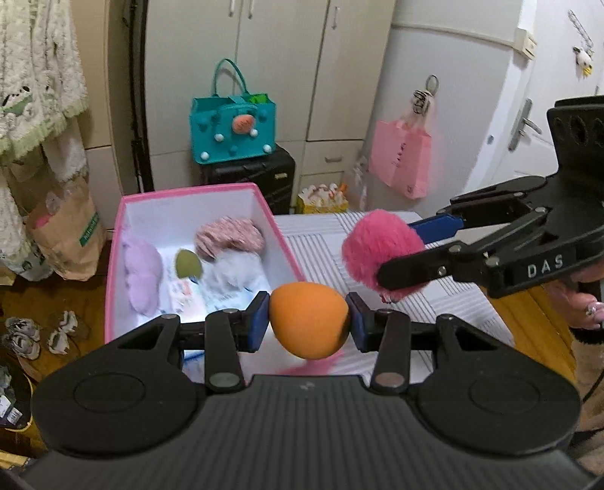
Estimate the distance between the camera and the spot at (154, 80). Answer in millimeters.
787 millimeters
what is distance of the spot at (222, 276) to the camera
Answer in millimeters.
358 millimeters
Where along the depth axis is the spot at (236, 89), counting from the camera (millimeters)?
953 millimeters
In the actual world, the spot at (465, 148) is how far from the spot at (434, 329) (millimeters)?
988 millimeters
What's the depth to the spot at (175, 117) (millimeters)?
917 millimeters
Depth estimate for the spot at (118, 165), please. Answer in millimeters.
1015 millimeters
